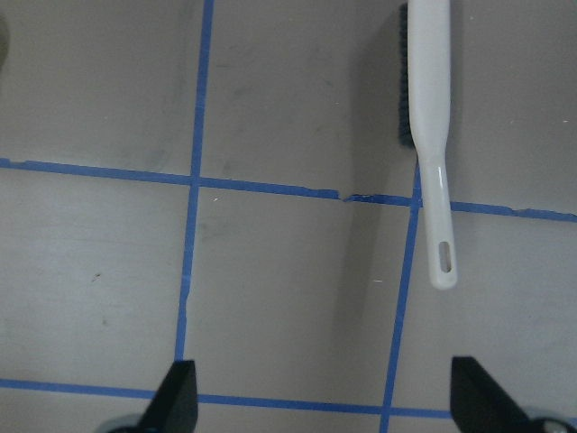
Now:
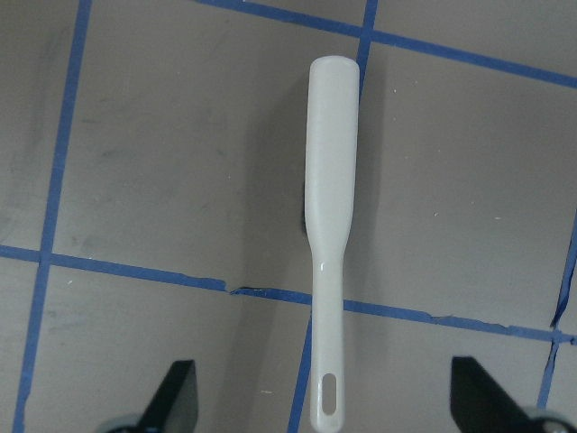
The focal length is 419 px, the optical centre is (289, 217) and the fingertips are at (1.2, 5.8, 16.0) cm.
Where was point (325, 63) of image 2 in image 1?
out of view
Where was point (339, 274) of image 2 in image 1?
[443, 165]
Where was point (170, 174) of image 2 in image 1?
[289, 105]
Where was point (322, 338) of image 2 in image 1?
[435, 216]
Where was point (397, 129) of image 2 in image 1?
[475, 51]
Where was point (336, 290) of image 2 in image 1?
[442, 178]
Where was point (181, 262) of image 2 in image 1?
[302, 177]
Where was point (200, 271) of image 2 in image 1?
[318, 184]
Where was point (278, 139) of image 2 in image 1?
[375, 67]
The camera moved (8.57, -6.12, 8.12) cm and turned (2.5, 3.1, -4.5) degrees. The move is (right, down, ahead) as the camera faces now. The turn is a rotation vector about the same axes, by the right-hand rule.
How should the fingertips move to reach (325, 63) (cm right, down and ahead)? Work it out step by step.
Same point in image 1: out of view, so can't triangulate
Depth ≈ 31.4 cm
Right of the camera = (x − centre x) × depth / focal length = (325 − 289) × 31.4 / 419 = 2.7 cm
Down from the camera = (y − centre y) × depth / focal length = (63 − 217) × 31.4 / 419 = -11.5 cm
From the fingertips = (right, down, depth) − fingertips = (2.7, -11.5, 31.4) − (1.2, 5.8, 16.0) = (1.5, -17.3, 15.4) cm
Between the fingers? no
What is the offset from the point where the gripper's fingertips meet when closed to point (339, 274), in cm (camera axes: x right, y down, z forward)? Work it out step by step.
Same point in image 1: (443, 165)
Lens distortion: small
Without the rotation = (443, 165) rotated by (-2.5, -3.1, 4.5) degrees = (420, 195)
Disparity in x = 420 − 339 = 81 px
Pixels from centre = 420 − 289 = 131 px
Depth = (focal length × move right − pixels from centre × move ahead) / disparity = (419 × 8.57 − 131 × 8.12) / 81 = (3590.83 − 1063.72) / 81 = 2527.11 / 81 = 31.2 cm
Right of the camera = (x − centre x) × depth / focal length = (339 − 289) × 31.2 / 419 = 3.7 cm
Down from the camera = (y − centre y) × depth / focal length = (274 − 217) × 31.2 / 419 = 4.2 cm
From the fingertips = (right, down, depth) − fingertips = (3.7, 4.2, 31.2) − (1.2, 5.8, 16.0) = (2.5, -1.6, 15.2) cm
Between the fingers? no
